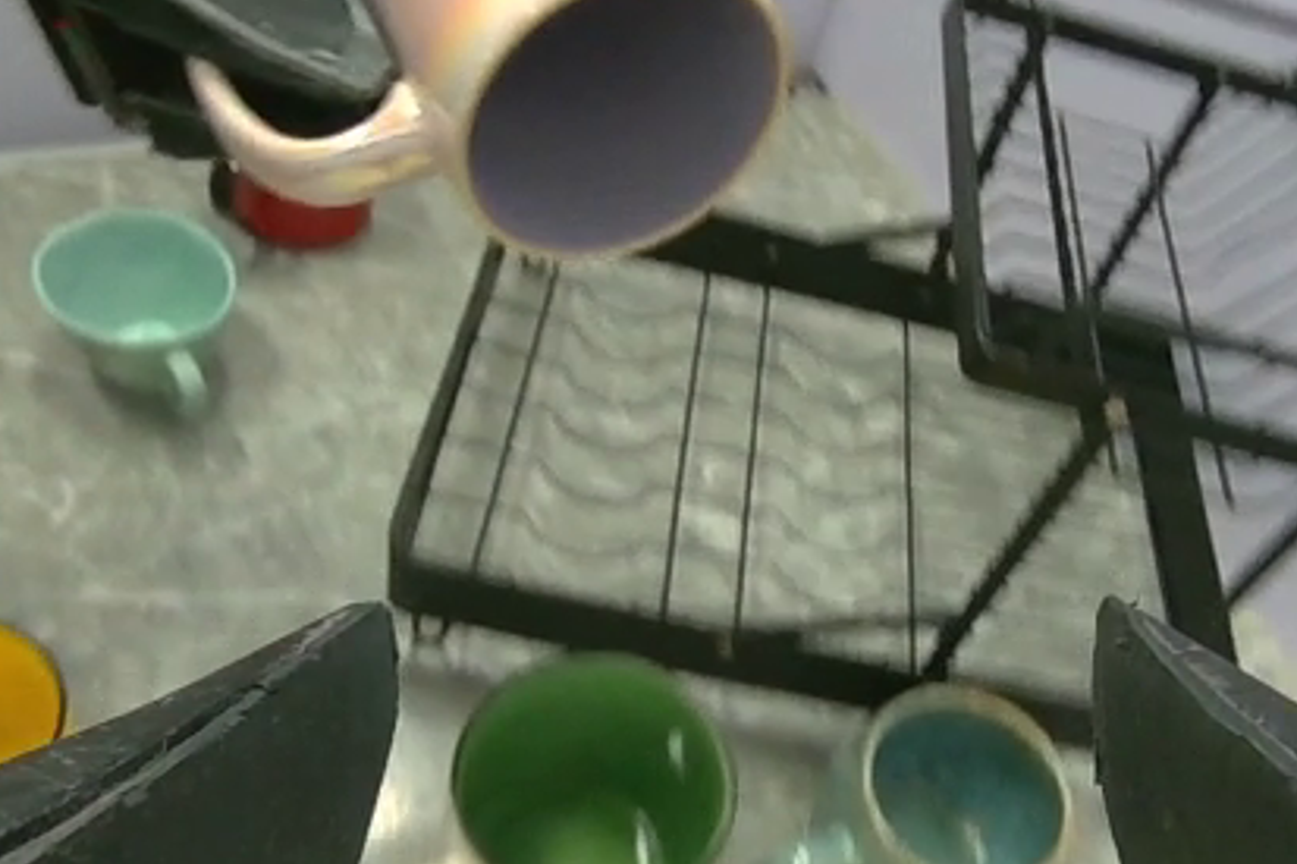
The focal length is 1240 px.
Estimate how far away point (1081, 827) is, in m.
0.601
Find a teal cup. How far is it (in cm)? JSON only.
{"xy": [962, 809], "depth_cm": 56.9}
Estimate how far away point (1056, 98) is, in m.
0.774
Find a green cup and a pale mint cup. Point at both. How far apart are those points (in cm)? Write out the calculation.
Green cup: pixel (585, 787), depth ≈ 50.7 cm
Pale mint cup: pixel (136, 293), depth ≈ 61.0 cm
Difference across the image ≈ 32.5 cm
Depth difference = 61.0 − 50.7 = 10.3 cm
Straight-line distance = √(difference across the image² + depth difference²) = √(32.5² + 10.3²) = 34.1 cm
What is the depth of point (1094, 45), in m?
0.608
